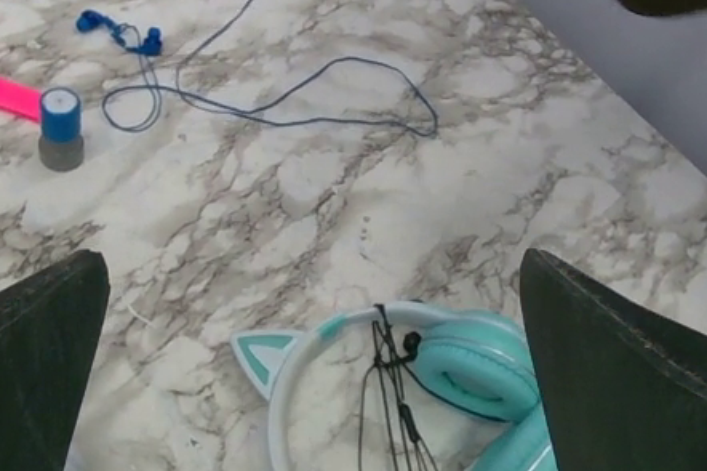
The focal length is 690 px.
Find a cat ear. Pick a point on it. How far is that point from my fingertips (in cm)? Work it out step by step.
Where the fingertips would meet: at (311, 265), depth ~ 14.9 cm
Cat ear: at (261, 346), depth ~ 46.6 cm
Ahead = object depth - fingertip depth = 46.6 - 14.9 = 31.7 cm
Right of the fingertips ~ -4.9 cm
Down from the fingertips ~ 9.5 cm
Total distance = sqrt(ahead**2 + right**2 + down**2) = sqrt(31.7**2 + (-4.9)**2 + 9.5**2) = 33.5 cm
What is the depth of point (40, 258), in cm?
48.1
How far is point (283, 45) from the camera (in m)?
0.668
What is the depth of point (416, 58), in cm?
71.4
